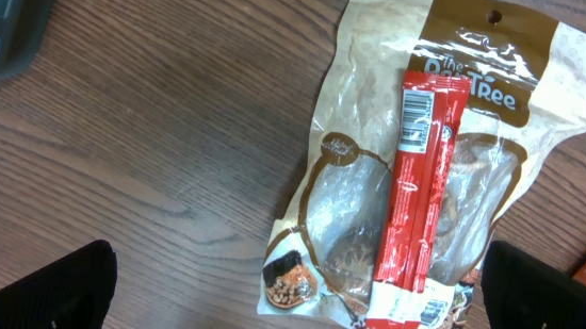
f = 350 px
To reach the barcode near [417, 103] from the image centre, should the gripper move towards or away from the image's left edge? Away from
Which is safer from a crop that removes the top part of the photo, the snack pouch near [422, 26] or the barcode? The barcode
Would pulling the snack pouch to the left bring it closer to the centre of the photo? Yes
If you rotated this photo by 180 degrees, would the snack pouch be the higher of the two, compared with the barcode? No
